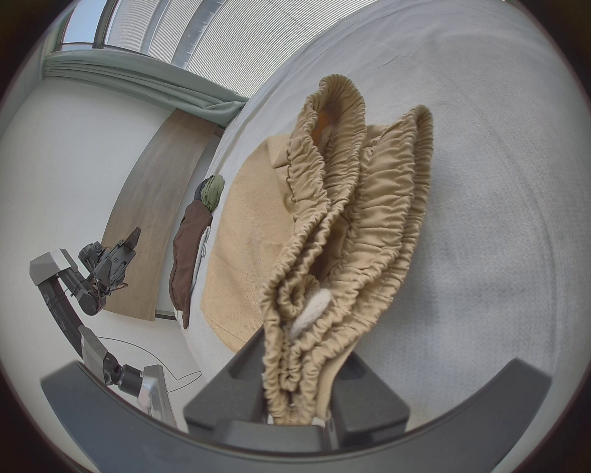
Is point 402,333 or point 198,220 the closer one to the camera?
point 402,333

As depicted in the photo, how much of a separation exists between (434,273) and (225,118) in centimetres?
143.7

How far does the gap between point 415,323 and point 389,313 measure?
0.047 ft

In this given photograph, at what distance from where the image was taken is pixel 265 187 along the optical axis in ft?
0.51

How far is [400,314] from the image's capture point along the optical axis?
0.07 m

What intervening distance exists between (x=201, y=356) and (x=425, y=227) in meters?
0.42

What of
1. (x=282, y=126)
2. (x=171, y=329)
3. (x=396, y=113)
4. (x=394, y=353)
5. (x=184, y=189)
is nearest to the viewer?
(x=394, y=353)

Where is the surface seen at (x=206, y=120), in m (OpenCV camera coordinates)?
(-0.736, -0.963, 1.033)

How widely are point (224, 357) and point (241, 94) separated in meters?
1.47

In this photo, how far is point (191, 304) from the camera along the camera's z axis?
0.39 meters

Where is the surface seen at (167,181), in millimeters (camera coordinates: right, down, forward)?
(-806, -349, 818)

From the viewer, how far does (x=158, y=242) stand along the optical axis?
0.73m

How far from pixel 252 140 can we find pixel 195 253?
0.35m

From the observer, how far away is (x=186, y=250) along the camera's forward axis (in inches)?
17.04

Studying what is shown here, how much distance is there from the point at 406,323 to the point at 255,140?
0.40 meters

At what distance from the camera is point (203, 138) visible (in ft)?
3.34

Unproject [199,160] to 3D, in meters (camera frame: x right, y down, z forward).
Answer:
(-0.698, -0.558, 0.991)

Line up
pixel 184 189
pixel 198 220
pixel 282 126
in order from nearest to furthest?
pixel 282 126 → pixel 198 220 → pixel 184 189

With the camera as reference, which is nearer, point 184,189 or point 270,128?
point 270,128

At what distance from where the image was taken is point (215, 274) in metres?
0.16

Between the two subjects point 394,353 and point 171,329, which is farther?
point 171,329

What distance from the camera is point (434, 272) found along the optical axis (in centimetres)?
6.0

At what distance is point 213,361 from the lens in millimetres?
212
